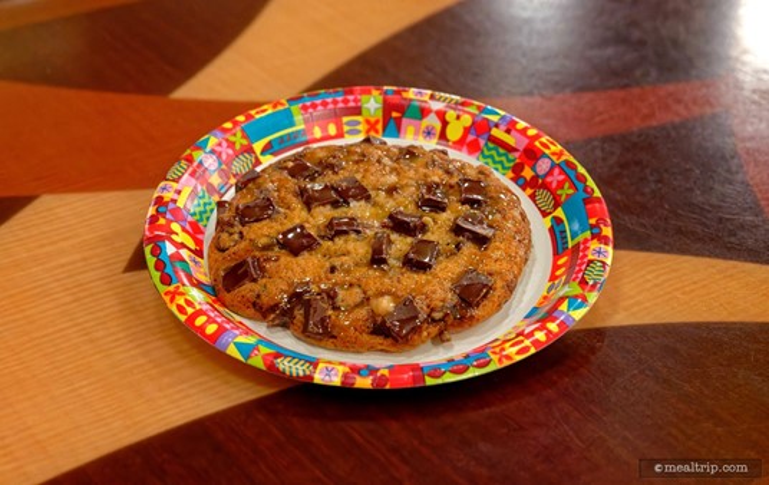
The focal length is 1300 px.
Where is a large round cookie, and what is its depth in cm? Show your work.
Location: (369, 246)
Edge pixels: (208, 251), (530, 243)
Span in pixels = √((530 − 208)² + (251 − 243)²) = 322 px
True span ≈ 11.7 cm
Distance = focal length × true span ÷ span in pixels = 1300 × 11.7 ÷ 322 = 47.2 cm
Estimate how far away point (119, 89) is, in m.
0.603
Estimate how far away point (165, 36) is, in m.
0.644
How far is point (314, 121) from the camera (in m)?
0.557
